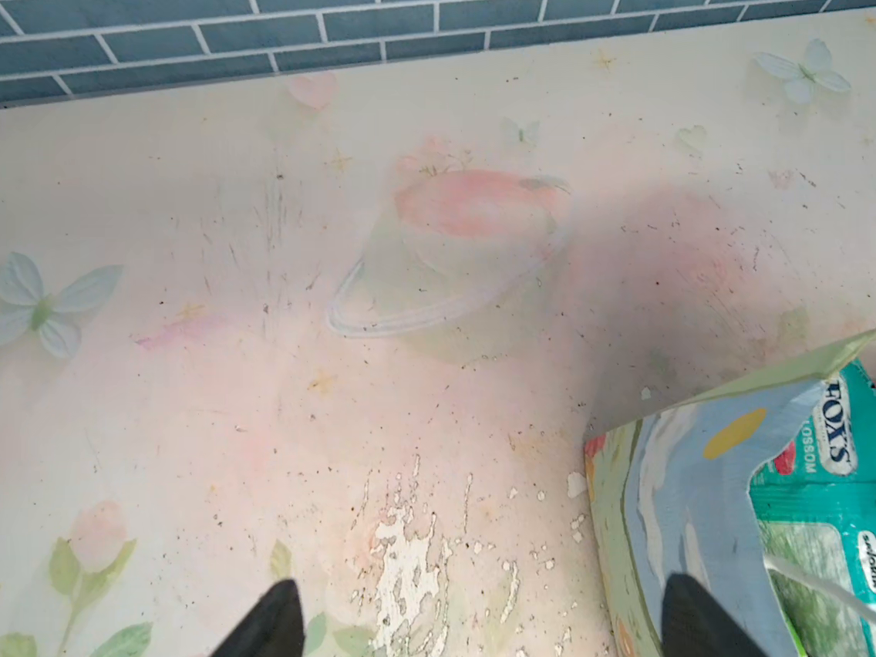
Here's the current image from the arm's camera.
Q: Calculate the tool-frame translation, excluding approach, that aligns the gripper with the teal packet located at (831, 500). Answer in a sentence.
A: It's 15.1 cm right and 8.9 cm down in the gripper's frame.
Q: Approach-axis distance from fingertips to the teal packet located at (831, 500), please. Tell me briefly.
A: 9.9 cm ahead.
